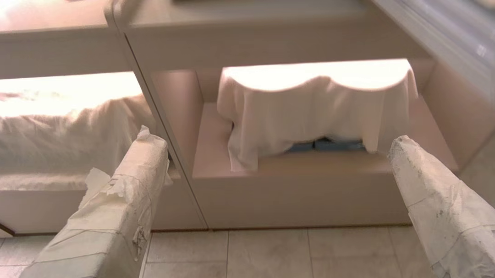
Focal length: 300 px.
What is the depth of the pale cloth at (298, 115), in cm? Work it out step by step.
Actual span ~ 53.0 cm
Endpoints: (228, 119), (407, 110)
Span in pixels = sqrt((407 - 228)**2 + (119 - 110)**2) = 179 px
Depth = focal length * actual span / span in pixels = 300 * 53.0 / 179 = 88.8 cm
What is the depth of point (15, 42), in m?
0.545
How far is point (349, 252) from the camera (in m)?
1.178
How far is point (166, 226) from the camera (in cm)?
120.9
